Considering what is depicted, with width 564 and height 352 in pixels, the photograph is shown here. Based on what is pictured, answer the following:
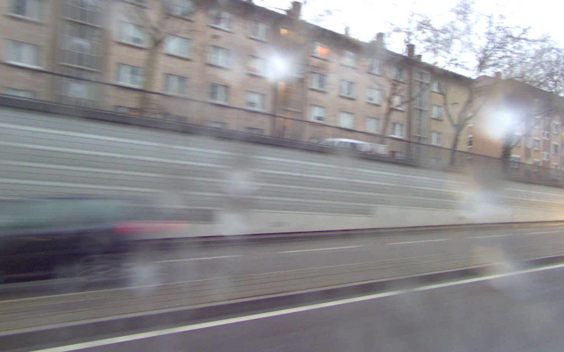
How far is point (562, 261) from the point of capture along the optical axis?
29.3 feet

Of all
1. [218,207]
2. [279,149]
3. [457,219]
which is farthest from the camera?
[457,219]

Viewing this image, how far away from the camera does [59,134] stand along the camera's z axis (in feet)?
38.3

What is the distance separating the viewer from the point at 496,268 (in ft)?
25.5

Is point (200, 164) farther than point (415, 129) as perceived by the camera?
No

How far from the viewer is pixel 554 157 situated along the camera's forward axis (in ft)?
193

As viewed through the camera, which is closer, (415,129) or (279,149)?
(279,149)

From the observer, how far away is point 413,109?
42.3m

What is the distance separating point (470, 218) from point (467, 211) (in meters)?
0.50

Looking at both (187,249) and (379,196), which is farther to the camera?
(379,196)

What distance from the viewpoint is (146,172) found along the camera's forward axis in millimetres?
13144

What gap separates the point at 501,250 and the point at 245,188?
8.85m

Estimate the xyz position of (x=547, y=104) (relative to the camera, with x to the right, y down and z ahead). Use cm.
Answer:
(2265, -589, 3624)

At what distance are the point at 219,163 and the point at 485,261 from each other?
31.0ft

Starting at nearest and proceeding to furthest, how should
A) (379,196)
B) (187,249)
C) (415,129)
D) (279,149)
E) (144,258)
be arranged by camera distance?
(144,258), (187,249), (279,149), (379,196), (415,129)

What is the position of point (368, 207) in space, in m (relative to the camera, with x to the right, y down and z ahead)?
(4.00, 1.44, 18.93)

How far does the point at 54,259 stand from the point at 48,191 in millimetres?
6749

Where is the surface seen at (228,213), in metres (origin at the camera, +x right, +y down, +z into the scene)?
(-2.03, 1.34, 14.82)

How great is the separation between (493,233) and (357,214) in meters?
11.4

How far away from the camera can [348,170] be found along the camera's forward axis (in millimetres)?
18388

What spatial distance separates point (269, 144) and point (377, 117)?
26.0m

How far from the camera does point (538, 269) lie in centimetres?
810

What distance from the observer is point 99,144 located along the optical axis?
1232 centimetres
